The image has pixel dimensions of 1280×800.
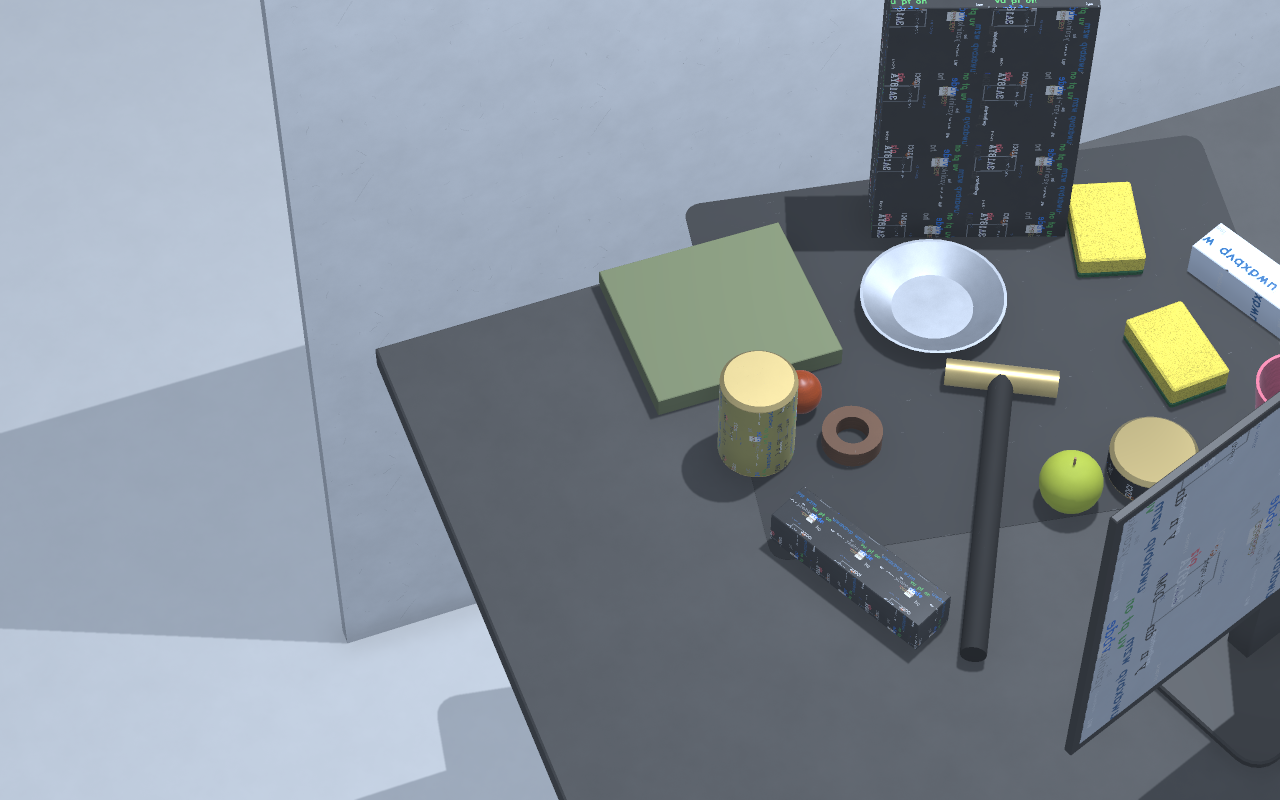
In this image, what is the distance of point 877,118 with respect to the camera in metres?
3.228

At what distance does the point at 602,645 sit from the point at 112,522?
1.374 meters

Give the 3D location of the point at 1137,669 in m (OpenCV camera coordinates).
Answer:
(0.423, 0.229, 2.788)

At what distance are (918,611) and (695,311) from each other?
1.369 ft

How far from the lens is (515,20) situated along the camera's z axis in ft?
11.030

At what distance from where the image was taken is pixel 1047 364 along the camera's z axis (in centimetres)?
322.3

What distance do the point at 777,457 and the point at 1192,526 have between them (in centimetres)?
56.2

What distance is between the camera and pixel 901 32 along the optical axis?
3.084 meters

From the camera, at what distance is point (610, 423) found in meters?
3.180

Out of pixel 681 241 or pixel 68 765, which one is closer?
pixel 681 241

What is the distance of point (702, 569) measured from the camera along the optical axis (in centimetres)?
307.6

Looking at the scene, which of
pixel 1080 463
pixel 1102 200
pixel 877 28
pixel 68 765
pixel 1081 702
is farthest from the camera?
pixel 68 765

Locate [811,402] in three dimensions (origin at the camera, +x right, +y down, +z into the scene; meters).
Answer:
(0.165, 0.002, 3.159)

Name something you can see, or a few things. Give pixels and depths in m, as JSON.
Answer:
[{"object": "box", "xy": [979, 116], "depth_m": 3.178}]

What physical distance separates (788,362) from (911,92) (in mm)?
293

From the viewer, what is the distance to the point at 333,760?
4.018 meters

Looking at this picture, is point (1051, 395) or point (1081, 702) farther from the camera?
point (1051, 395)

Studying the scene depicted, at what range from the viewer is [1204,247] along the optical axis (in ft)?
10.700
